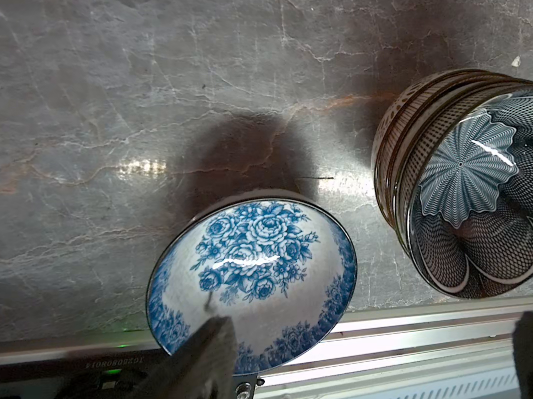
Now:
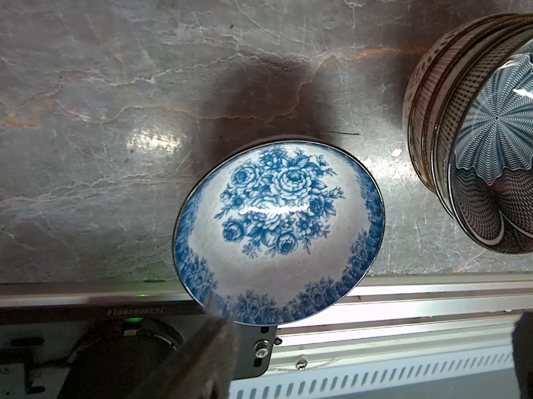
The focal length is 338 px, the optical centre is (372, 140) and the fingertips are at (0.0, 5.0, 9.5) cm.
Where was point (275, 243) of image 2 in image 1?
[253, 288]
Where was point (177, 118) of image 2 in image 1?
[152, 175]
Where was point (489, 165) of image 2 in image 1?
[455, 209]
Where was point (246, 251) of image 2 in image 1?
[223, 299]
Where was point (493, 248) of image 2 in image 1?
[457, 295]
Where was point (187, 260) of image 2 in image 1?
[161, 317]
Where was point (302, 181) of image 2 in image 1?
[278, 227]
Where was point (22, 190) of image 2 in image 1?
out of view
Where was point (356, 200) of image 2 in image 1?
[331, 244]
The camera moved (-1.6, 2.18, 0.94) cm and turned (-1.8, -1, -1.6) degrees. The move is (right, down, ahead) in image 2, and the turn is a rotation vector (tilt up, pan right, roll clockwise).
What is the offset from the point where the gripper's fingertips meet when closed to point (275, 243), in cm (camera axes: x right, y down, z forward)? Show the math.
In image 1: (253, 288)
Lens distortion: small, but non-square pixels can throw off triangulation
Depth by eye ≈ 23.6 cm
Right of the camera ≈ -6.8 cm
Down from the camera ≈ 6.8 cm
From the fingertips = (right, down, depth) − fingertips = (-6.8, 6.8, 23.6) − (0.0, 5.0, 9.5) = (-6.8, 1.8, 14.1) cm
Would closing now pinch that exact spot? no
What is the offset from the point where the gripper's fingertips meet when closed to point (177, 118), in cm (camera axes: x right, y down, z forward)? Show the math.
In image 1: (152, 175)
Lens distortion: small, but non-square pixels can throw off triangulation
Depth by eye ≈ 20.1 cm
Right of the camera = (x − centre x) × depth ÷ focal length = (177 − 372) × 20.1 ÷ 338 = -11.6 cm
Down from the camera = (y − centre y) × depth ÷ focal length = (118 − 140) × 20.1 ÷ 338 = -1.3 cm
From the fingertips = (right, down, depth) − fingertips = (-11.6, -1.3, 20.1) − (0.0, 5.0, 9.5) = (-11.6, -6.3, 10.6) cm
Would closing now pinch that exact spot? no
